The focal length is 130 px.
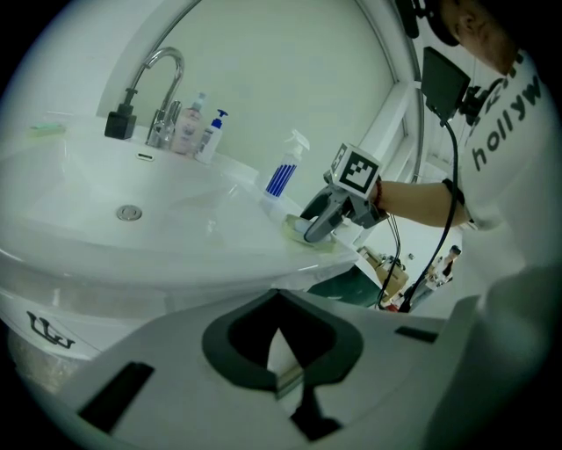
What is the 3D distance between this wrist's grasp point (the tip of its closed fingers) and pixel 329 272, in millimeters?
134

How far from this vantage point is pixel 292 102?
1.917 feet

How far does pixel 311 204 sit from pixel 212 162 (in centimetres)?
36.8

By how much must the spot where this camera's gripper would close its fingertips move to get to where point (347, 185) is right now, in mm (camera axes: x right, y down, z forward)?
(99, -115, 81)

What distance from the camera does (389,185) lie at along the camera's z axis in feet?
0.67

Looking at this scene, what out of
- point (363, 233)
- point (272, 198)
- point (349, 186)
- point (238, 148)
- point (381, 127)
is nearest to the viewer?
point (349, 186)

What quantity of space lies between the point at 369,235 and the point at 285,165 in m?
2.59

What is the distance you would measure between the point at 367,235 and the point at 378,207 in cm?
251.9

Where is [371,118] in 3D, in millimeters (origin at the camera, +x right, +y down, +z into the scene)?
(879, -1021, 909)

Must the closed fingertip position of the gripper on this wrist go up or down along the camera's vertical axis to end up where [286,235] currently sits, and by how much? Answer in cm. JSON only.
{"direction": "up", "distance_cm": 3.2}

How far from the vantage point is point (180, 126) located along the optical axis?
26.8 centimetres

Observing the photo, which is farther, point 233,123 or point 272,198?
point 233,123

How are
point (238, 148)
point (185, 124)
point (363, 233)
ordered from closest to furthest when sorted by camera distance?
point (185, 124), point (238, 148), point (363, 233)

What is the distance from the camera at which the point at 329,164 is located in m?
1.04

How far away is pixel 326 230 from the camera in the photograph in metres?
0.23

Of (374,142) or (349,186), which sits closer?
(349,186)

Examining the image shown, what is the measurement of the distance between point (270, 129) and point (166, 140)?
54.1cm

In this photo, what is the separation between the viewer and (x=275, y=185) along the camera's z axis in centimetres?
45.4

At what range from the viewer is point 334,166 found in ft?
0.72

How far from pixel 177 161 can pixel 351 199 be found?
435mm

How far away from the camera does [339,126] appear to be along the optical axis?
0.83m

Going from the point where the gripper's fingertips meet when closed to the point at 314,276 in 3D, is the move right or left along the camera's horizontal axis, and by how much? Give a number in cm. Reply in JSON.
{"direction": "right", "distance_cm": 4.4}

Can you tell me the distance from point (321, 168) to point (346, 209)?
0.95m

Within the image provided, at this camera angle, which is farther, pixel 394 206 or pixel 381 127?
pixel 381 127

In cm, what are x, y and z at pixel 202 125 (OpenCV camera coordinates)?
(-22.9, -30.0, 31.0)

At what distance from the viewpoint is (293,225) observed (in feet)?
0.90

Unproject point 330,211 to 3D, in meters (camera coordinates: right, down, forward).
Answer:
(0.090, -0.024, 0.223)
